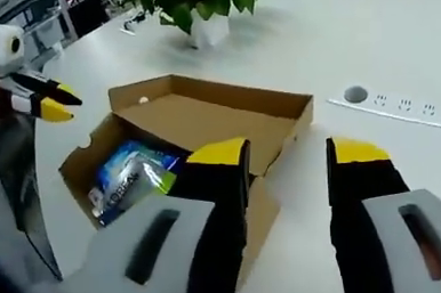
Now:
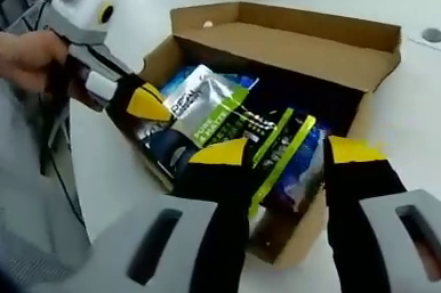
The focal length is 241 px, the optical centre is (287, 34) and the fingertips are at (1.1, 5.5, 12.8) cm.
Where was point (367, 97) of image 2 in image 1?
[257, 181]
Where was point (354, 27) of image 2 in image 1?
[269, 99]
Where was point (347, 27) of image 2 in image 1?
[262, 99]
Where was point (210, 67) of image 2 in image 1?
[144, 144]
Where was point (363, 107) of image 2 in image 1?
[253, 189]
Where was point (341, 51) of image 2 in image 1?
[254, 124]
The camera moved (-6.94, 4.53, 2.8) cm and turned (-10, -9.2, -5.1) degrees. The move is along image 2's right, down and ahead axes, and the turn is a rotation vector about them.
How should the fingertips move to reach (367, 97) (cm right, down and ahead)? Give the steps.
Match in image 1: (257, 181)
Lens distortion: too large to triangulate
Estimated depth: about 18.2 cm
Right of the camera: about 6.5 cm
Down from the camera: about 5.1 cm
Offset = (right, down, depth) - fingertips = (6.5, 5.1, 18.2) - (1.1, 5.5, 12.8) = (5.4, -0.4, 5.4) cm
Would closing now pinch that exact spot? no
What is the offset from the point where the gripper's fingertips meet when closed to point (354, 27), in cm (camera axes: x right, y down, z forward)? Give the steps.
Match in image 1: (269, 99)
Lens distortion: small
Without the rotation = (269, 99) rotated by (10, 9.2, 5.1) degrees = (304, 55)
Shift in x = 304 - 354 = -50 px
Pixels from centre = 304 - 287 = 17 px
Depth = (focal length * move right - pixels from centre * move ahead) / shift = (241 * (-6.94) - 17 * 2.8) / (-50) = (-1672.54 - 47.6) / (-50) = -1720.14 / (-50) = 34.4 cm
Right of the camera: about 9.9 cm
Down from the camera: about -1.0 cm
Offset = (right, down, depth) - fingertips = (9.9, -1.0, 34.4) - (1.1, 5.5, 12.8) = (8.8, -6.5, 21.6) cm
Would closing now pinch that exact spot? no
